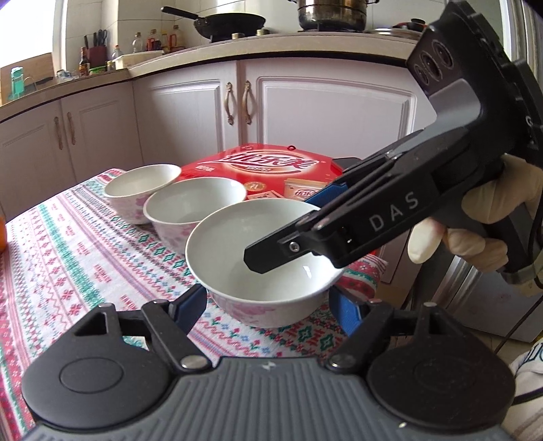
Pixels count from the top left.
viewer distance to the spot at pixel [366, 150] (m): 0.627
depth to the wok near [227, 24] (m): 0.744
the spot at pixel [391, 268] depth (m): 0.765
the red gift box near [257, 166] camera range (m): 0.510
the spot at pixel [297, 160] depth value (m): 0.547
